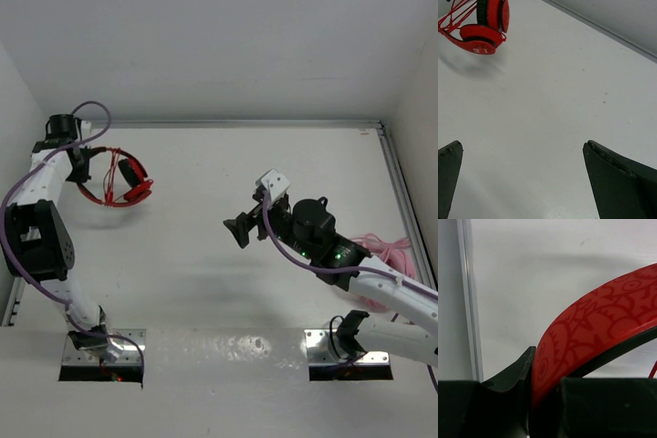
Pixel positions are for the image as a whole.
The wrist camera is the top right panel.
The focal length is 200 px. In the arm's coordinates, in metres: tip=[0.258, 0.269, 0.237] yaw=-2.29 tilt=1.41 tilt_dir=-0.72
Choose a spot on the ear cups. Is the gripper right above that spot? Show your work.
Ear cups: at (493, 11)
Going straight down, the gripper lands at: (523, 203)
Gap right in the picture ≈ -0.053 m
Gap up in the picture ≈ 0.323 m
Picture right, in the arm's axes = (cos(yaw), sin(yaw)) = (cos(-2.29), sin(-2.29)) = (-0.659, -0.752)
Picture up, in the arm's axes = (-sin(yaw), cos(yaw)) = (0.752, -0.659)
Move = gap right × picture right + gap up × picture up = -0.053 × (-0.659, -0.752) + 0.323 × (0.752, -0.659) = (0.278, -0.173) m
Target = tip + move = (0.258, 0.269) + (0.278, -0.173) = (0.536, 0.096) m
Distance to move = √(0.278² + (-0.173)²) = 0.327 m
Lined up (within 0.02 m)? 0.327 ≥ 0.02, so no
